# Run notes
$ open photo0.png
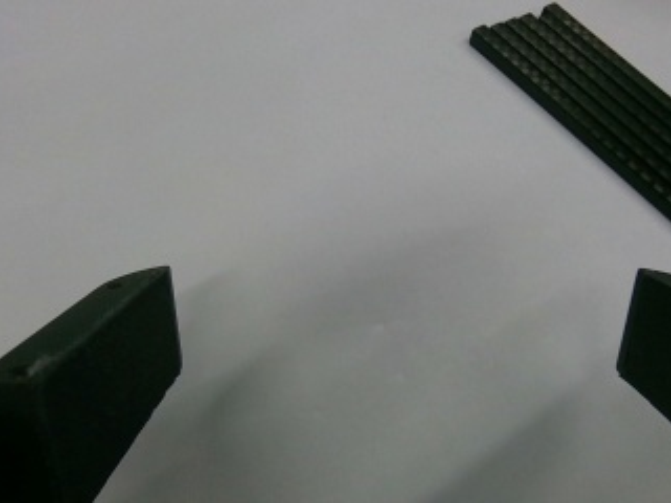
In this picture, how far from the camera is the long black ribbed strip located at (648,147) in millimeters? 137
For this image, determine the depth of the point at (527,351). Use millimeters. 112
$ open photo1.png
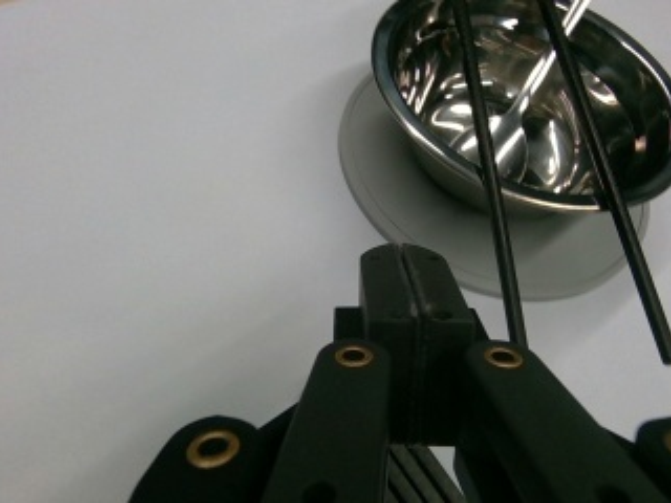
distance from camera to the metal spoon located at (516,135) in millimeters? 209
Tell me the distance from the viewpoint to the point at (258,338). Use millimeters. 172
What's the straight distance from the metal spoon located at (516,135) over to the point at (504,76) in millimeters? 46
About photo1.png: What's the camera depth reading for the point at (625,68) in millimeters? 208
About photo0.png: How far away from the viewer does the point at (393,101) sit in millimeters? 152
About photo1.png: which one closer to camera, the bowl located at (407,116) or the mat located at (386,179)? bowl
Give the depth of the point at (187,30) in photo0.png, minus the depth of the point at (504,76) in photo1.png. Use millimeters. -64
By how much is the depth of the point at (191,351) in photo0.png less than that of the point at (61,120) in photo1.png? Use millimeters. 100
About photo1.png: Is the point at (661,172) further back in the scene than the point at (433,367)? yes
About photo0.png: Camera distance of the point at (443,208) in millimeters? 132
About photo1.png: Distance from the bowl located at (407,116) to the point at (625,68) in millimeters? 125
